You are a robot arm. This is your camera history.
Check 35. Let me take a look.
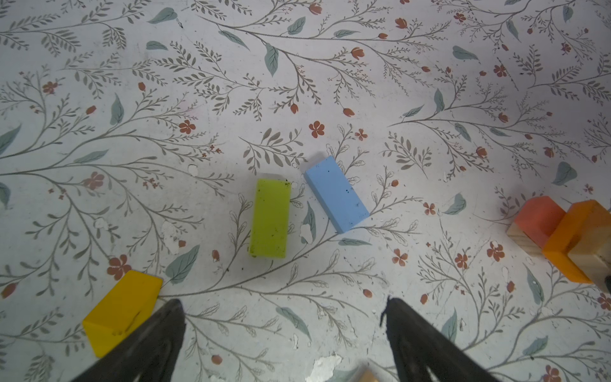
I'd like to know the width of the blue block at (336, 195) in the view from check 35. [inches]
1.2 inches.
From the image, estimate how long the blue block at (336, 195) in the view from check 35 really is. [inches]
2.4 inches.
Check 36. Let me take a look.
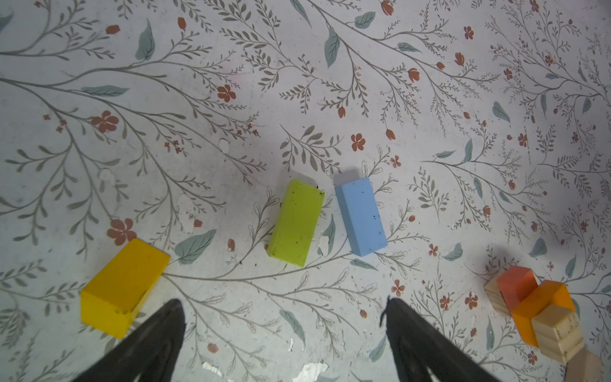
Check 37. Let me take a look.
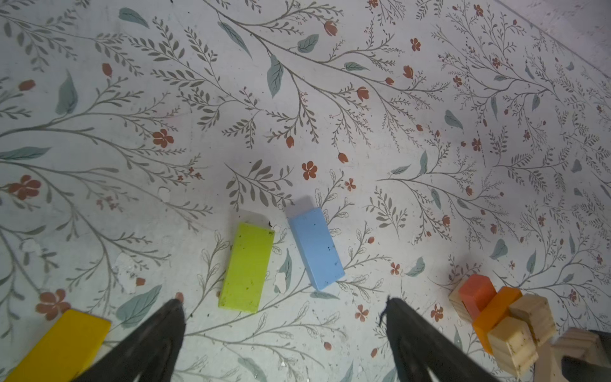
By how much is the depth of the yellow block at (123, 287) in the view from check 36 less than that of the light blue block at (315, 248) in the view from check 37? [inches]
2.0 inches.
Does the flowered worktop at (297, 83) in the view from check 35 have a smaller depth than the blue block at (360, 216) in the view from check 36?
No.
